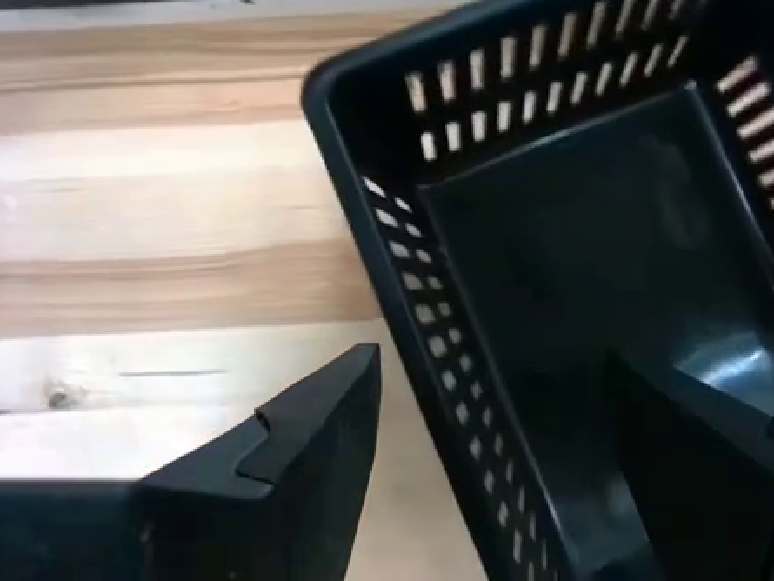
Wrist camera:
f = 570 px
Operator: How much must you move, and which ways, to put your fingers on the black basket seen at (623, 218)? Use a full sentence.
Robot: Using the gripper's own axes, the move from the fingertips to the black basket seen at (623, 218) is 3.8 cm right, 1.6 cm up and 5.8 cm forward.
